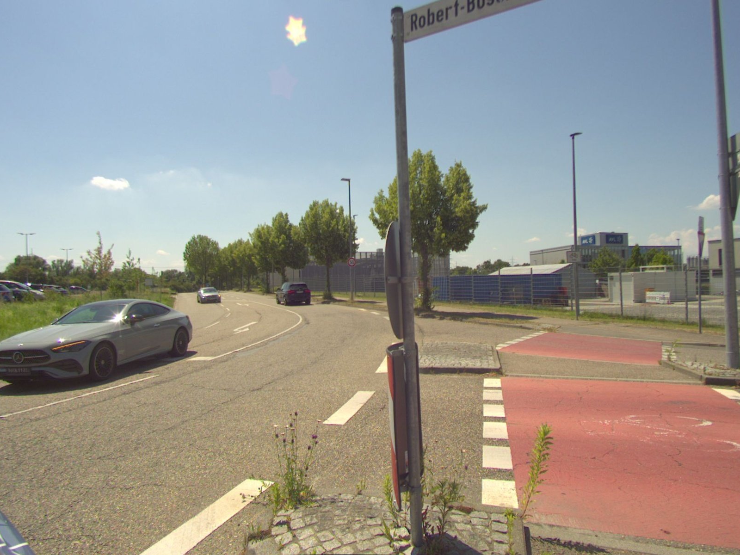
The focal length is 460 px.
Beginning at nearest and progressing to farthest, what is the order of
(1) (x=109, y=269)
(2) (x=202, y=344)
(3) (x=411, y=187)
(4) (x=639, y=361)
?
(4) (x=639, y=361), (2) (x=202, y=344), (3) (x=411, y=187), (1) (x=109, y=269)

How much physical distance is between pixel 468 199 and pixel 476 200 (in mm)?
443

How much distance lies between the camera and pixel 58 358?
7683 millimetres

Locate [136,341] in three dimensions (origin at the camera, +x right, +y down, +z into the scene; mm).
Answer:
(-4746, 1266, 9148)

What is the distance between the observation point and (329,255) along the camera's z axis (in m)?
34.7

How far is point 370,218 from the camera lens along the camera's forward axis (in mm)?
23134

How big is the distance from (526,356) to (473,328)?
683cm

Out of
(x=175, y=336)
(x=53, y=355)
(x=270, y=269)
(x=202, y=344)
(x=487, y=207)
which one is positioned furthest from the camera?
(x=270, y=269)

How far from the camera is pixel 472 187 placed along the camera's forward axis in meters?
21.7

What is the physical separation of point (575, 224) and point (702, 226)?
6.05 meters

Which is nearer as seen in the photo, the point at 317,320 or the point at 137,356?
the point at 137,356

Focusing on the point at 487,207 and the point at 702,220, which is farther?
the point at 487,207

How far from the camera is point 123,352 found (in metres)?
8.87

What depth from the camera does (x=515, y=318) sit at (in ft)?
65.6

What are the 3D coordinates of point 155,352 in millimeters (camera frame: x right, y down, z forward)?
(-4722, 1595, 9911)

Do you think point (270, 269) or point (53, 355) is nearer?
point (53, 355)

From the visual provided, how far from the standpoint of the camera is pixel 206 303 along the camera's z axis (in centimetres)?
4228

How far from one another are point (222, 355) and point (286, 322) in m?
10.0

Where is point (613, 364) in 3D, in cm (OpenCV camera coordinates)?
(411, 143, 803)

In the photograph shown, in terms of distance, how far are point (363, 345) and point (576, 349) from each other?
495 centimetres

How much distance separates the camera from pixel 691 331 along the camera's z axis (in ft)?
47.4

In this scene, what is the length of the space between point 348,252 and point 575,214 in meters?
17.7

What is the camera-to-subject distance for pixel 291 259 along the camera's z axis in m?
49.4
